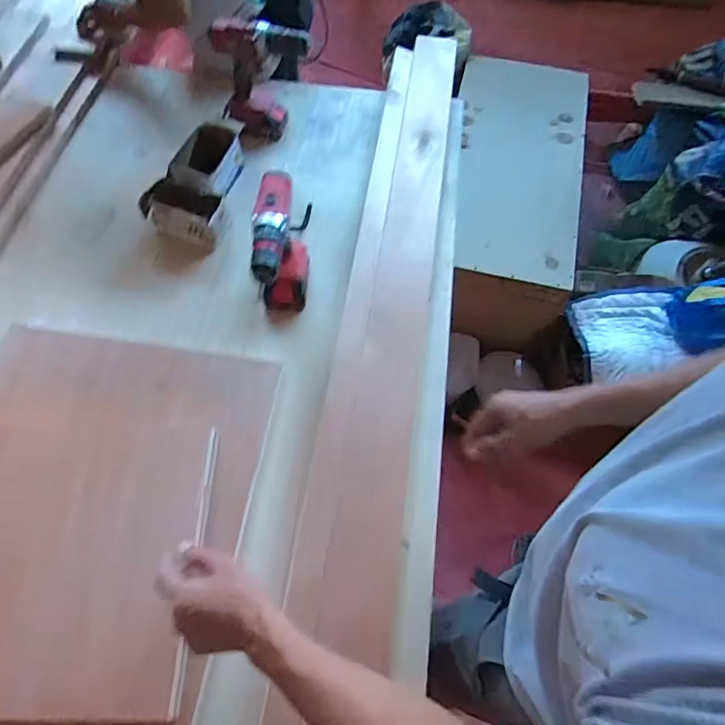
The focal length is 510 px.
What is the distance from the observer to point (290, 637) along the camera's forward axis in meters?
0.520

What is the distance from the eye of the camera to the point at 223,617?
1.736ft

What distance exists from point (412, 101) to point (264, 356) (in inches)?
27.43

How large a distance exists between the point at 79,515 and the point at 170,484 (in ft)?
0.377

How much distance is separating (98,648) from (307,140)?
991mm

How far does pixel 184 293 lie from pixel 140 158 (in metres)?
0.367

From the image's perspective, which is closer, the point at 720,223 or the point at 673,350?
the point at 673,350

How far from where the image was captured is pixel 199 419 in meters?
0.763

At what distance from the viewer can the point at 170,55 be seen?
192.2 centimetres

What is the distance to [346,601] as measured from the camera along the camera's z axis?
669 mm

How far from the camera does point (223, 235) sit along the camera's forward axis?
0.935 metres

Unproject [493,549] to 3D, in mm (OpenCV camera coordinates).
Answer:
(374, 534, 1448)

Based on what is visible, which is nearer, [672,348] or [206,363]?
[206,363]

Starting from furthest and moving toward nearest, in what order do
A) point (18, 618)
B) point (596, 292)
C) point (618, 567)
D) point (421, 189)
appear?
point (596, 292)
point (421, 189)
point (18, 618)
point (618, 567)

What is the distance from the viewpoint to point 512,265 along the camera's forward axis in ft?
4.652

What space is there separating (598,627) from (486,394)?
4.151ft

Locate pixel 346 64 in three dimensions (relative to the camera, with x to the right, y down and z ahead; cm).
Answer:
(-6.5, -123.0, 209.4)

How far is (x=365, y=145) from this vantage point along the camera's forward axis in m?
1.072

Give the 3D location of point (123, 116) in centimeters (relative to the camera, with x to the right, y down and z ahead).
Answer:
(-52.4, -54.0, 111.4)

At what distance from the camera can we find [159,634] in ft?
2.037

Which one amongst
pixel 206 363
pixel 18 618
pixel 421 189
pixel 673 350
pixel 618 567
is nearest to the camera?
pixel 618 567

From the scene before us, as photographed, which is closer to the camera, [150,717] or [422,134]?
[150,717]

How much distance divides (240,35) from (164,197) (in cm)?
33.6
